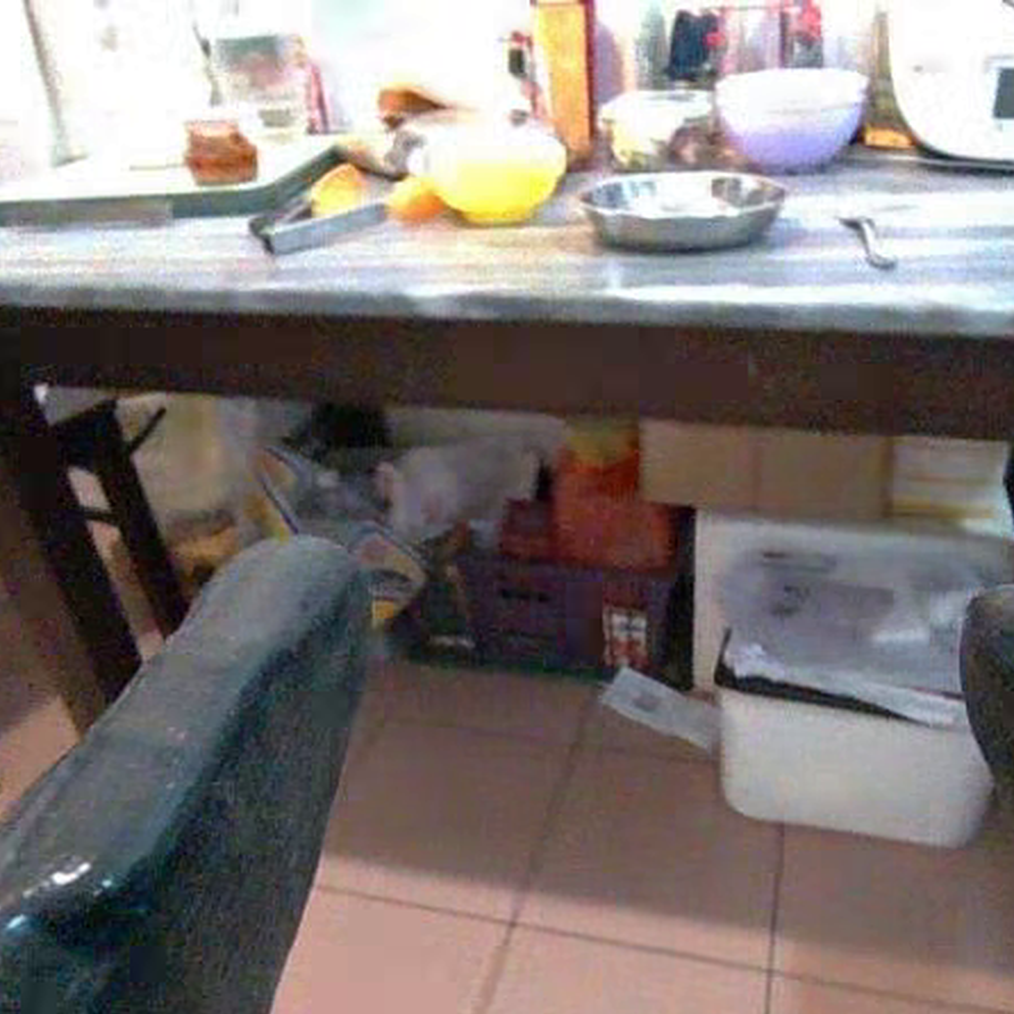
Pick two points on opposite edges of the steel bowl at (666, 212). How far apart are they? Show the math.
Actual size ≈ 13.2 cm
Opposite edges: (587, 212), (778, 212)
Apparent size = 778 − 587 = 191 px
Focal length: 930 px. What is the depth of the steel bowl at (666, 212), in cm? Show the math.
Depth = focal length × actual size ÷ apparent size = 930 × 13.2 ÷ 191 = 64.3 cm
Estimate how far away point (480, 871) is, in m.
1.035
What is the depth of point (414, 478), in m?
1.236
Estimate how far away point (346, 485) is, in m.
1.225
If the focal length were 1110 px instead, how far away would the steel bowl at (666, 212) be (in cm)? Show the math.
Depth = focal length × actual size ÷ apparent size = 1110 × 13.2 ÷ 191 = 76.7 cm
